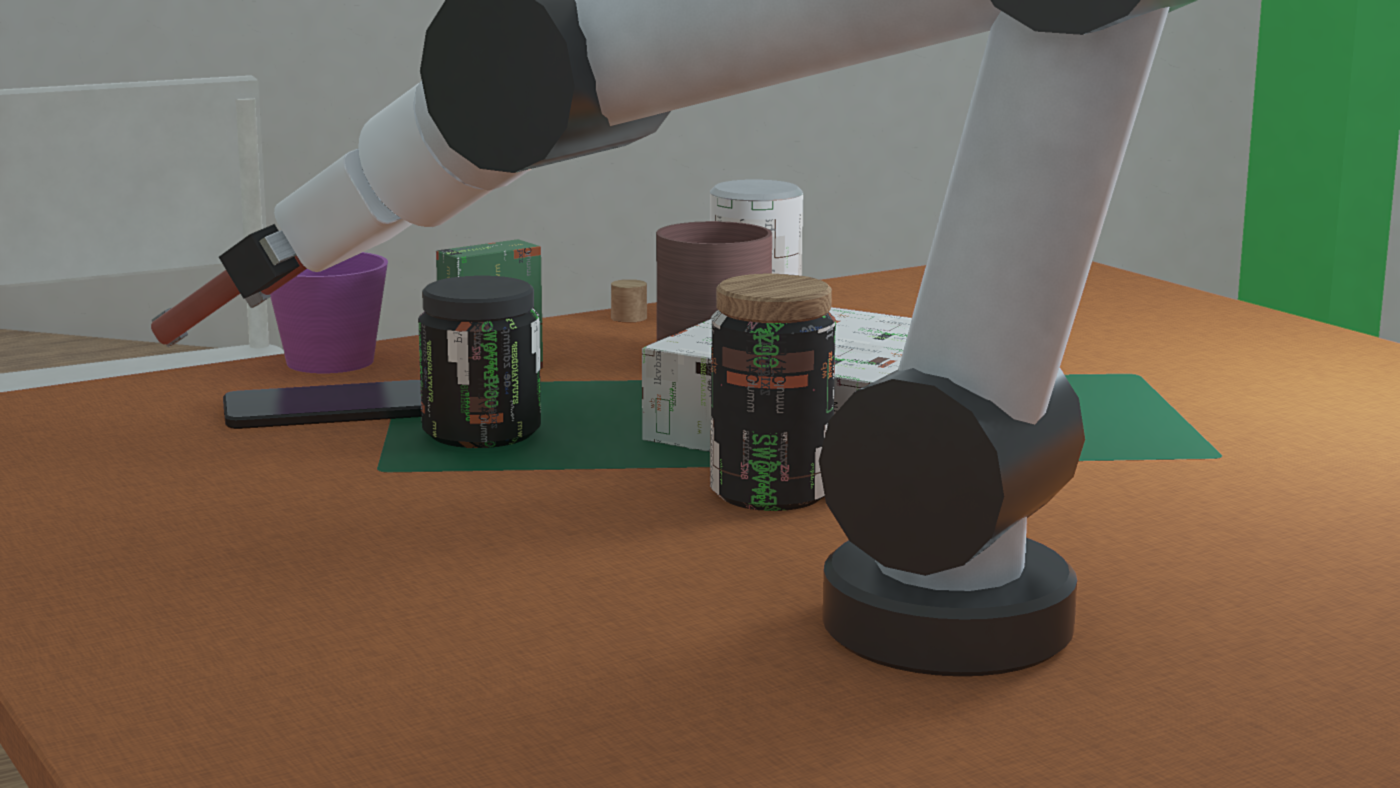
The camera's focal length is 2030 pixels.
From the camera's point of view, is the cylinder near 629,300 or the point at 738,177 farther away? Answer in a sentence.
Between the point at 738,177 and the cylinder near 629,300, the greater distance from the camera belongs to the point at 738,177.
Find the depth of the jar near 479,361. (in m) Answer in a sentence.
The range from the camera to the jar near 479,361 is 1.29 m.
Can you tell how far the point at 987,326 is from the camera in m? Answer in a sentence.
From where the picture was taken, the point at 987,326 is about 0.94 m away.
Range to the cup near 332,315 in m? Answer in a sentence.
The cup near 332,315 has a depth from the camera of 1.47 m.
